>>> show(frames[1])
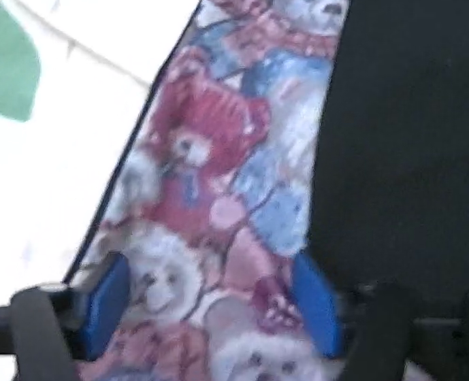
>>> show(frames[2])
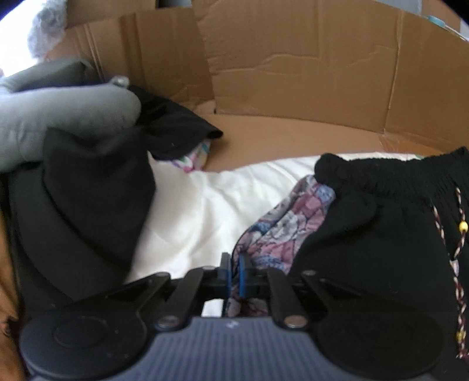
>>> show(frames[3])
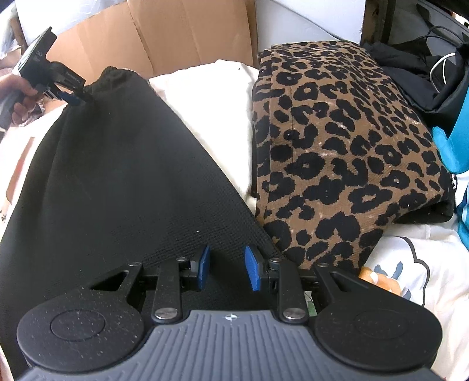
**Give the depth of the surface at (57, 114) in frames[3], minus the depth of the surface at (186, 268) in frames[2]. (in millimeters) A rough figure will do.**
222 millimetres

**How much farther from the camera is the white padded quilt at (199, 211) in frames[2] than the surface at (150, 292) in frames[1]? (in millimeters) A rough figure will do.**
35 millimetres

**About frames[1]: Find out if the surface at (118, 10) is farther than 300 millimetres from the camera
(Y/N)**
N

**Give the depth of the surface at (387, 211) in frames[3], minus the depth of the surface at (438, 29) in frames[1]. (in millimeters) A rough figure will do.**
-50 millimetres

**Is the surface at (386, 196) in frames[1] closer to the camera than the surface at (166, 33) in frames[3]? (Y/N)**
Y

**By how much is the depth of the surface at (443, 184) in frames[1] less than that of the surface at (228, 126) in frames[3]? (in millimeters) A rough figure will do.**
92 millimetres

